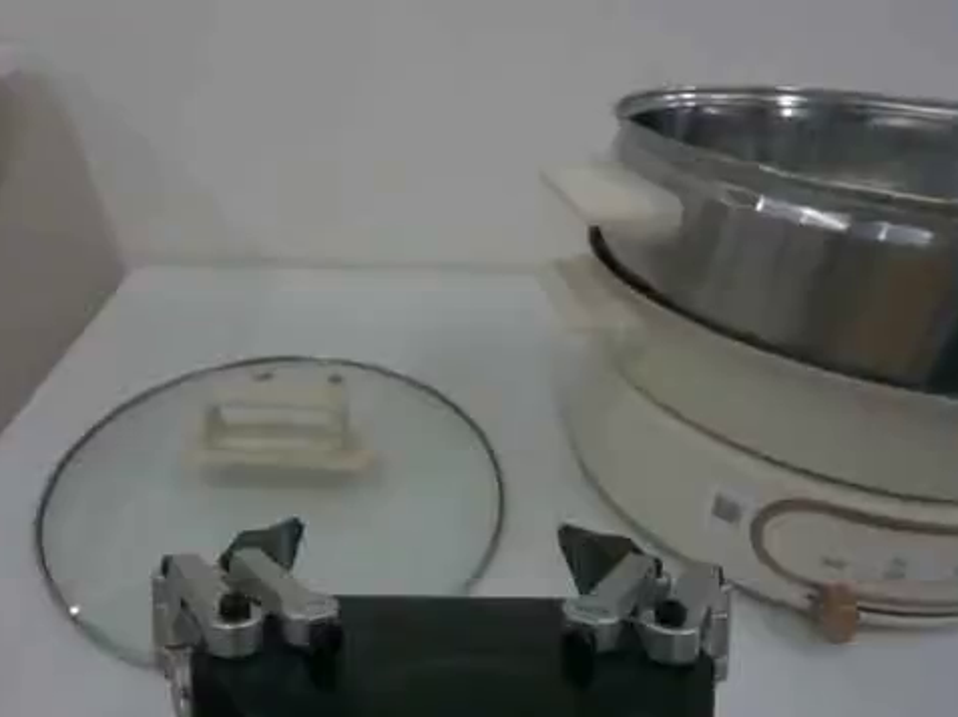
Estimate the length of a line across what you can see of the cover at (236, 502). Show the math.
Actual span ≈ 28.9 cm
Opposite edges: (36, 548), (488, 445)
Span in the image = √((488 − 36)² + (548 − 445)²) = 464 px
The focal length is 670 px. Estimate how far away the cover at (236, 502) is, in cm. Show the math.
Distance = focal length × actual span ÷ span in the image = 670 × 28.9 ÷ 464 = 41.7 cm
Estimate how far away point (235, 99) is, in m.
0.63
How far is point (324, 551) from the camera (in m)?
0.39
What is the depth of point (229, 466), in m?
0.44
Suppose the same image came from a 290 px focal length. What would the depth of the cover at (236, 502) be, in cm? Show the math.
Distance = focal length × actual span ÷ span in the image = 290 × 28.9 ÷ 464 = 18.1 cm
